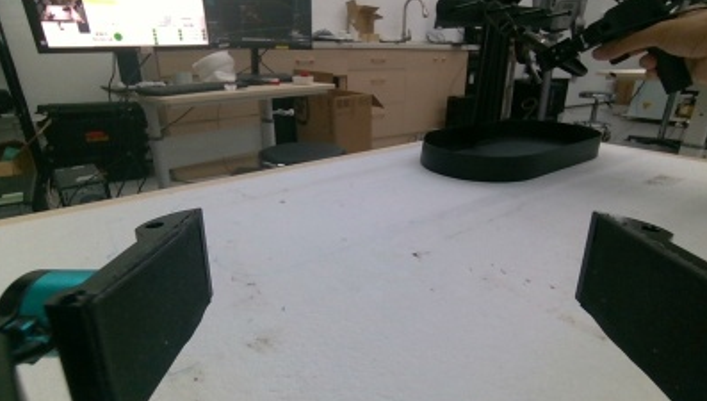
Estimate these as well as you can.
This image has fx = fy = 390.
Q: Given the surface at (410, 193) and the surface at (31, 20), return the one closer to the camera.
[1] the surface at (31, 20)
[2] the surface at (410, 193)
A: 2
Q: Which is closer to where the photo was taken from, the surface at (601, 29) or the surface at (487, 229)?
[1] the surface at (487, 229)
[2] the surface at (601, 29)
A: 1
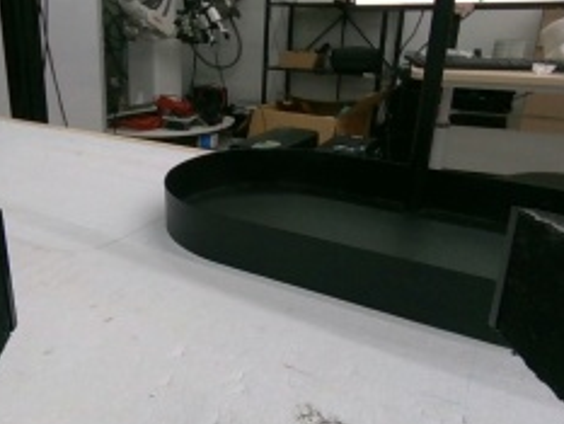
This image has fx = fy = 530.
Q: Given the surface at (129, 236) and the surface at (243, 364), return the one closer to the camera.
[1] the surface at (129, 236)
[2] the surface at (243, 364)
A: 2
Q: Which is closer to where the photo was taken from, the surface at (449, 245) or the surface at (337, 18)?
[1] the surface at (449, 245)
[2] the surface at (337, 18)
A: 1
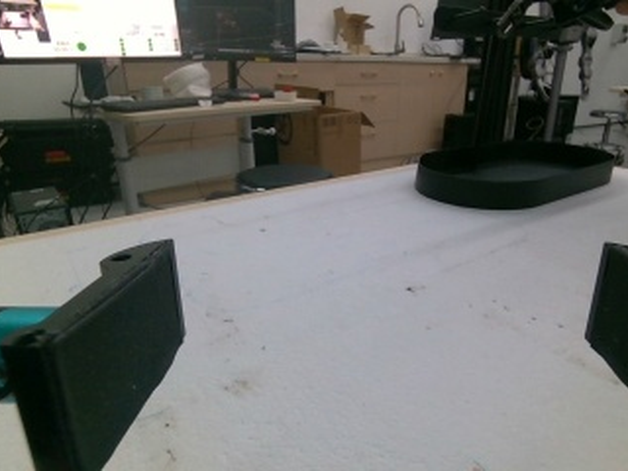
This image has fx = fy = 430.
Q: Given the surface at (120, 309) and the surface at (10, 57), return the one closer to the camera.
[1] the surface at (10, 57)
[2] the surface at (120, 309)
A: 2
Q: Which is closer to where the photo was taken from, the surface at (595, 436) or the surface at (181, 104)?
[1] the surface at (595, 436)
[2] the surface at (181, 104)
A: 1
